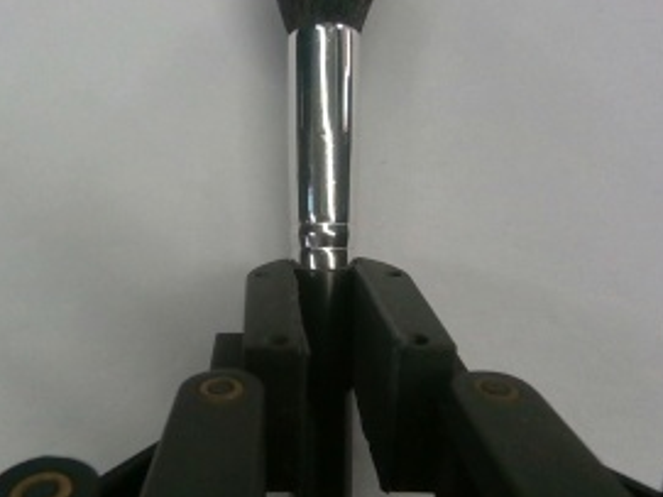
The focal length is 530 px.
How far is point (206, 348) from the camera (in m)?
0.118
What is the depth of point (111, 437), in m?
0.118
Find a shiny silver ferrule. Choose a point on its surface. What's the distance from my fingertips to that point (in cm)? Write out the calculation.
Where the fingertips would meet: at (315, 312), depth ≈ 11.2 cm
Shiny silver ferrule: at (321, 42), depth ≈ 9.1 cm
Ahead = object depth - fingertip depth = 9.1 - 11.2 = -2.1 cm
Right of the fingertips ≈ 0.0 cm
Down from the fingertips ≈ -4.8 cm
Straight-line distance = √(ahead² + right² + down²) = √((-2.1)² + 0.0² + (-4.8)²) = 5.2 cm
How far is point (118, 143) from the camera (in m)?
0.124
